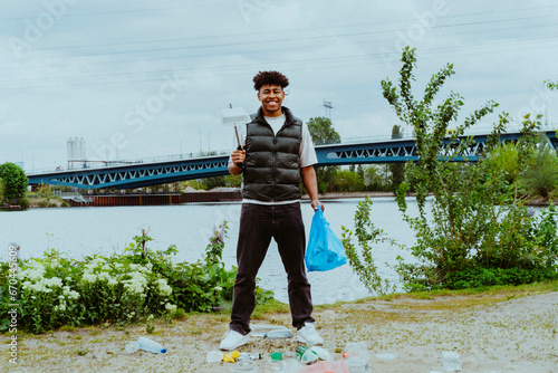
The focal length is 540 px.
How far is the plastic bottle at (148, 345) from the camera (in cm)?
409.4
